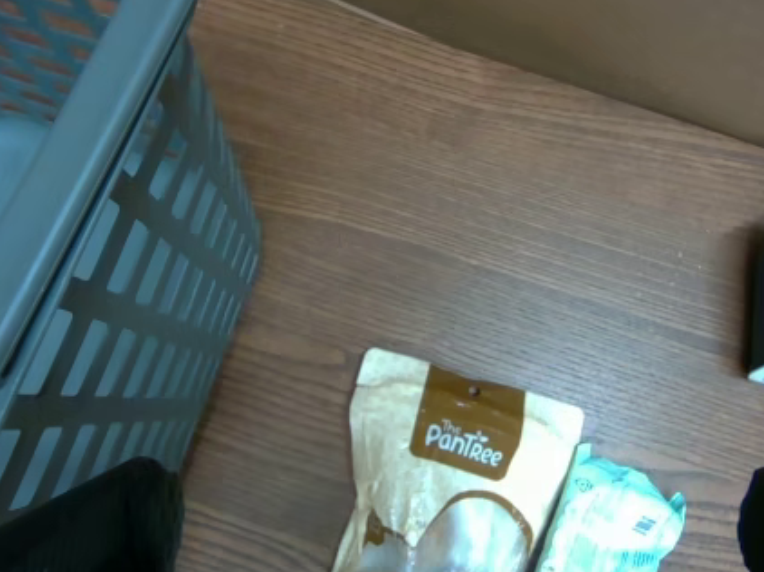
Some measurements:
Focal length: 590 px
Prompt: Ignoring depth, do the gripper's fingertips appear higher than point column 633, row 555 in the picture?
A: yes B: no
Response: A

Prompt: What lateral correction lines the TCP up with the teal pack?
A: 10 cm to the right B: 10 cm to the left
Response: A

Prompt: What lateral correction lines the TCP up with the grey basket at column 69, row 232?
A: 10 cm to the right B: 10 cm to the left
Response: B

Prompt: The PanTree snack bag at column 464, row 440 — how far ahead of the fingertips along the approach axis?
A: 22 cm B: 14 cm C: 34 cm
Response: A

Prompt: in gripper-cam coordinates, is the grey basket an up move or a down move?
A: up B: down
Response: A

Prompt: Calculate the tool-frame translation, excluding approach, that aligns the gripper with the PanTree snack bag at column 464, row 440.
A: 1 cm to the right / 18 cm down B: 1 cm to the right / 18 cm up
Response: A

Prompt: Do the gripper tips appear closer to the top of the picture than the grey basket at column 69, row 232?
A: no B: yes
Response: A

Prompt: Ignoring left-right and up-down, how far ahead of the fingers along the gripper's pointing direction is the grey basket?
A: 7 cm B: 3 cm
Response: A

